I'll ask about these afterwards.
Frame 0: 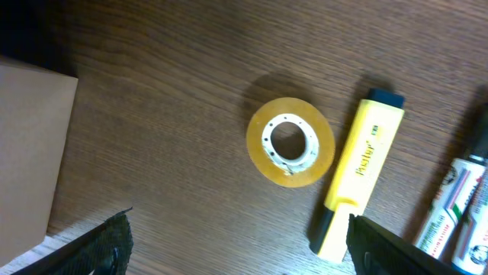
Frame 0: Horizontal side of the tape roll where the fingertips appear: left
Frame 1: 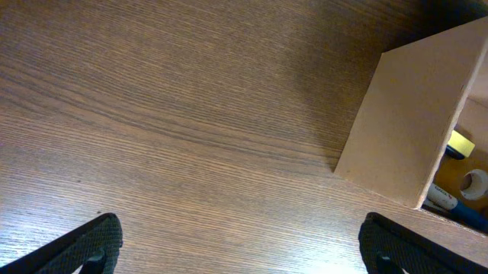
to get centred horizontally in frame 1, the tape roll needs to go left.
